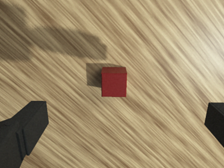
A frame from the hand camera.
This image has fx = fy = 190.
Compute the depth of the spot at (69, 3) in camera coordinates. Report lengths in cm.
The spot at (69, 3) sits about 20.9 cm away.
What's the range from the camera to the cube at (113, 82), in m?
That's 0.210 m.
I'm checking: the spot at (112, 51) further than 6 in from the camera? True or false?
True.
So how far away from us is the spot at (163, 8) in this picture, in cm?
21.0 cm from the camera.
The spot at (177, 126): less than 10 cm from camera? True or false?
False.
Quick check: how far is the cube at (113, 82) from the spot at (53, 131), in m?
approx 0.126 m
